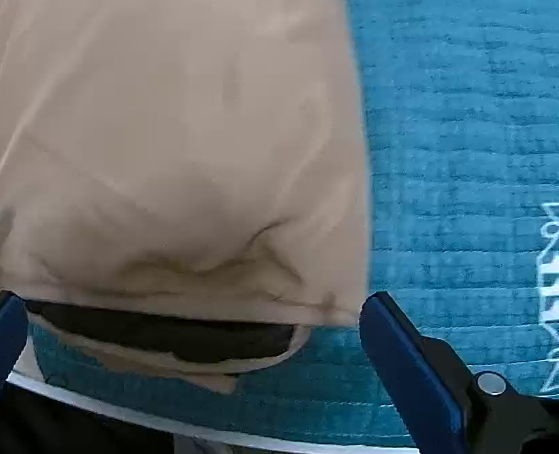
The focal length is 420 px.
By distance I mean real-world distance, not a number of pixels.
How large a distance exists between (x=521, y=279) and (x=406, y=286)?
7.0 cm

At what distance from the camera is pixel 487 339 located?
208mm

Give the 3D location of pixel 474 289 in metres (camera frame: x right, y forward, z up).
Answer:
(0.111, 0.216, -0.037)

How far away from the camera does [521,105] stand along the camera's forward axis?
0.778 feet

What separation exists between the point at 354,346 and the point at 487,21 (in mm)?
239

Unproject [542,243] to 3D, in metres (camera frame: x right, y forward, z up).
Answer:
(0.157, 0.214, -0.014)

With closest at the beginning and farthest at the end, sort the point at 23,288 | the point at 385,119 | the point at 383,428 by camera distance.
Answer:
the point at 23,288
the point at 383,428
the point at 385,119

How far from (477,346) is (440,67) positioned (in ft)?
0.57

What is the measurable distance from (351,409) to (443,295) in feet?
0.26

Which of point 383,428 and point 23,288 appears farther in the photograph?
point 383,428

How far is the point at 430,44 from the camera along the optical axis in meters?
0.26

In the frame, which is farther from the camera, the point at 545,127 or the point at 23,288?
the point at 545,127

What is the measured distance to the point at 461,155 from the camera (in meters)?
0.24

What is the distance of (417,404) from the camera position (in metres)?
0.09

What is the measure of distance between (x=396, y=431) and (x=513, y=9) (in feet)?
0.96

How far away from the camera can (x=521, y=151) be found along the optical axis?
230 mm

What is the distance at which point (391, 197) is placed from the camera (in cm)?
23.7

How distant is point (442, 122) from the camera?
24.4 centimetres

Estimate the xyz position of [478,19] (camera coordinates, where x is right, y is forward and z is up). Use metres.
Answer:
(0.153, 0.255, 0.142)

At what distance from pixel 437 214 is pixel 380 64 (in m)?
0.10

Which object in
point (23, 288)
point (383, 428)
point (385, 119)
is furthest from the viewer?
point (385, 119)

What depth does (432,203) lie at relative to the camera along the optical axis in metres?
0.23
